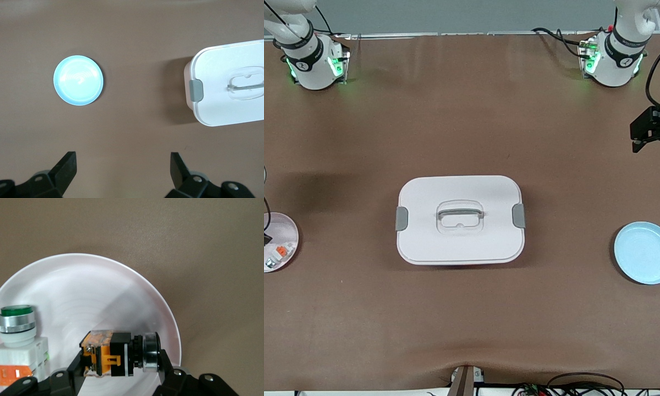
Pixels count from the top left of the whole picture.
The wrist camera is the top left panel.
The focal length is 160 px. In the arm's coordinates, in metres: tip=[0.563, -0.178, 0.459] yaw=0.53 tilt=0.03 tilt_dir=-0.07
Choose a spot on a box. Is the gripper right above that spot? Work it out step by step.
Box: at (231, 82)
Where the gripper would land: (127, 104)
Error right in the image: about 0.307 m
Error up in the image: about 0.079 m
Image right, in the arm's axes = (cos(yaw), sin(yaw)) = (cos(0.53), sin(0.53)) = (0.863, 0.506)
Image up, in the arm's axes = (-sin(yaw), cos(yaw)) = (-0.506, 0.863)
Move = error right * image right + error up * image up = 0.307 * (0.863, 0.506) + 0.079 * (-0.506, 0.863) = (0.225, 0.224) m
Target = tip + move = (0.563, -0.178) + (0.225, 0.224) = (0.788, 0.046) m
Distance to move = sqrt(0.225^2 + 0.224^2) = 0.317 m
Lined up (within 0.02 m)? 0.317 >= 0.02, so no
